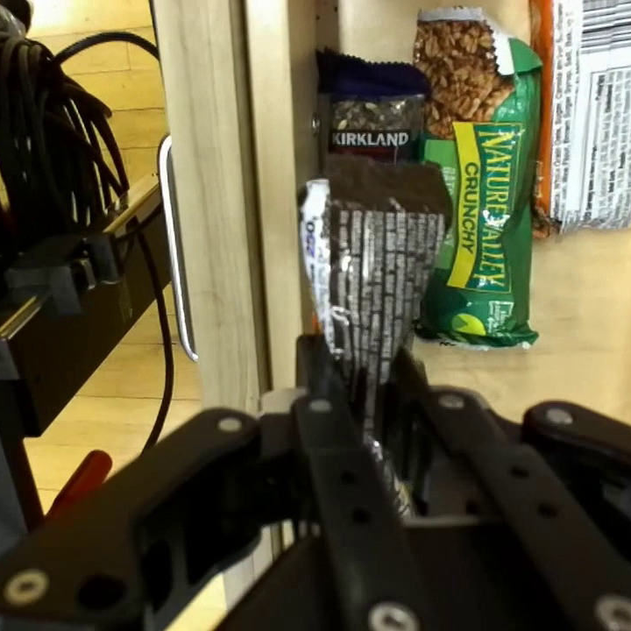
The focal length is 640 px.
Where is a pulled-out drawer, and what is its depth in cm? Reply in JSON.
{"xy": [279, 132], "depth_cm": 19.0}
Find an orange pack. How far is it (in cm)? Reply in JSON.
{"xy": [606, 123], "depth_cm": 22.8}
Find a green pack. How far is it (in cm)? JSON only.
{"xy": [485, 227], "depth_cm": 24.4}
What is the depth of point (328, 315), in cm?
14.4
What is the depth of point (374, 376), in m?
0.149
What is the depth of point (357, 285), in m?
0.140
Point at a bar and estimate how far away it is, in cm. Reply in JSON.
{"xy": [378, 272], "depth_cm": 13.9}
